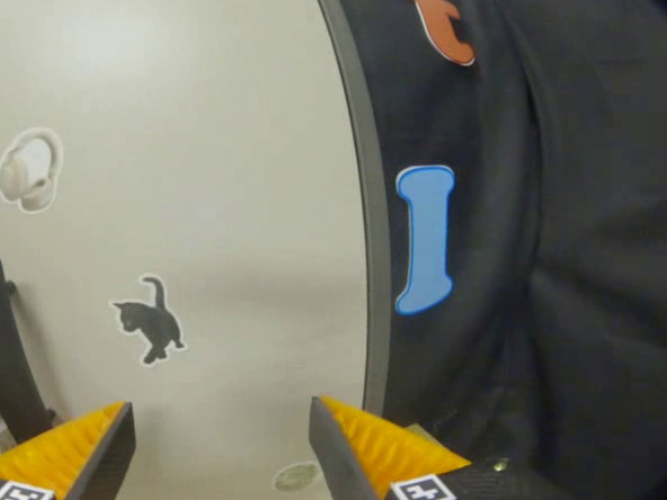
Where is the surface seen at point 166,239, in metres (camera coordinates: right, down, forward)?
(-0.086, -0.007, 0.172)

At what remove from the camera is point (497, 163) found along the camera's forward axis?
2.250ft

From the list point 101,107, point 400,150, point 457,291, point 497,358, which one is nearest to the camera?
point 101,107

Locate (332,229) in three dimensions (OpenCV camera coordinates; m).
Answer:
(0.000, -0.014, 0.213)

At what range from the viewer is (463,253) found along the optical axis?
675 mm

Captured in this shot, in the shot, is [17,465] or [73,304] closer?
[17,465]

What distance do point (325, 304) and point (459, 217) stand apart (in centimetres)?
51.3

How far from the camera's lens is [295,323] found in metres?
0.21

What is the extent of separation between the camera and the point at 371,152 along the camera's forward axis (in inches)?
8.56

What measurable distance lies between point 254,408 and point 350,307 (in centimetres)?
9.6

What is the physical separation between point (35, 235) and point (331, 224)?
0.17m

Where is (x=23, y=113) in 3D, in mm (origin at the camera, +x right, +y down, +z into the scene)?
(-157, -88, 126)

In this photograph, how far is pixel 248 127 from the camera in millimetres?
185

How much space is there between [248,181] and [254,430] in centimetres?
18.3

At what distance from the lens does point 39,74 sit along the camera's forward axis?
0.13 metres

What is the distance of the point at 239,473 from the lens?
214 mm

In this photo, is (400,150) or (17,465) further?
(400,150)

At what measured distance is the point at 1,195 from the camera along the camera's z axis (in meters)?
0.13

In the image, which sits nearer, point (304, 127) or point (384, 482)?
point (384, 482)

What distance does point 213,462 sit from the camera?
0.668ft

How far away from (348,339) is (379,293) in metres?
0.04

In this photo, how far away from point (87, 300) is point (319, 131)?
0.561 ft

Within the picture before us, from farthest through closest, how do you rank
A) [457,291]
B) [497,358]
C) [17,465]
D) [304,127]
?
1. [497,358]
2. [457,291]
3. [304,127]
4. [17,465]
